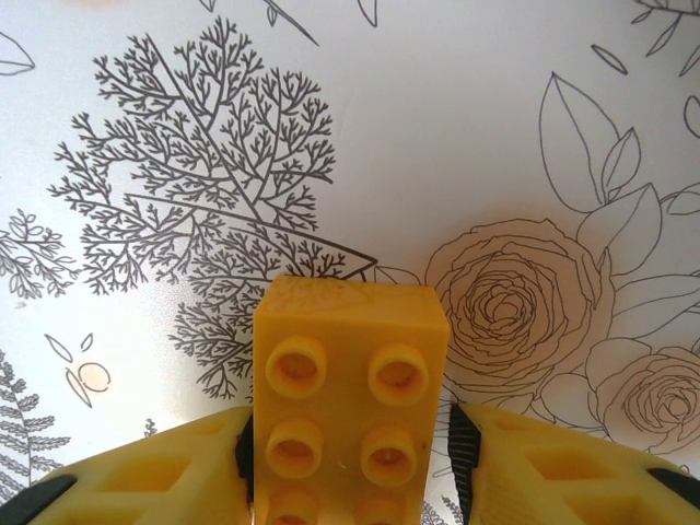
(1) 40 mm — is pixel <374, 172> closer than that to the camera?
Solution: No
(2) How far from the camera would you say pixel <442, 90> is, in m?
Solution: 0.075 m
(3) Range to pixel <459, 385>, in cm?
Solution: 9.2 cm
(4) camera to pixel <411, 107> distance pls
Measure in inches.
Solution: 3.0 in
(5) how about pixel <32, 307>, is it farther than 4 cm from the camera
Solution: Yes
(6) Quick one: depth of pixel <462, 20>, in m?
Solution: 0.071 m
